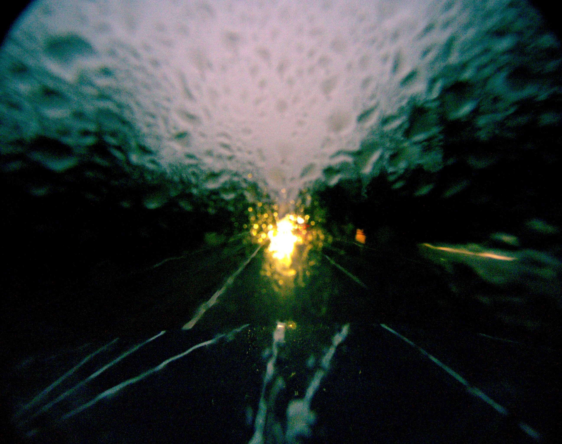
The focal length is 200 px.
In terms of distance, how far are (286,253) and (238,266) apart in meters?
3.18

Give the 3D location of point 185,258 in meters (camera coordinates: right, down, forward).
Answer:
(-5.28, 1.86, 10.81)

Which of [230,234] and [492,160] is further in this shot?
[230,234]

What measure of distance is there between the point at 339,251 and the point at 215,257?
676cm

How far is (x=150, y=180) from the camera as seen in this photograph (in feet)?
42.0

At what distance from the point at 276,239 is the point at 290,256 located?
10.9 meters

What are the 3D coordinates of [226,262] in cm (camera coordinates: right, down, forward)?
(-257, 176, 909)

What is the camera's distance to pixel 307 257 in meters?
9.32

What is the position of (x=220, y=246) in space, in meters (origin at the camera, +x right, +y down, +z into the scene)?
(-5.03, 1.81, 16.10)

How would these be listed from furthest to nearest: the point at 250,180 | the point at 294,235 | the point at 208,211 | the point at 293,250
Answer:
the point at 250,180, the point at 208,211, the point at 294,235, the point at 293,250

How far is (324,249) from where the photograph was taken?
11.5 metres

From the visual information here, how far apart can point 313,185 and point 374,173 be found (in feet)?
106

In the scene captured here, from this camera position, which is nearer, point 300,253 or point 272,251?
point 300,253

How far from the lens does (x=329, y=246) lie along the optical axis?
13100 millimetres

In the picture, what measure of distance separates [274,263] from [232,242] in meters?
12.4

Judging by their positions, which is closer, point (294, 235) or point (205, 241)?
point (205, 241)

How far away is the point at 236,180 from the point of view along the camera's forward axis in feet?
224

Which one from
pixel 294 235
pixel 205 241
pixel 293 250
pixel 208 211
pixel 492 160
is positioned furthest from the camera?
pixel 208 211

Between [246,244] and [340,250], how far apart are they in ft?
27.5

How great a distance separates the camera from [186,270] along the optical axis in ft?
25.5

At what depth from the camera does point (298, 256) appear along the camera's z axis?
9.32 meters

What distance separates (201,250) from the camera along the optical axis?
45.9 feet

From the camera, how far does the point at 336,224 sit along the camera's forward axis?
41.7 m
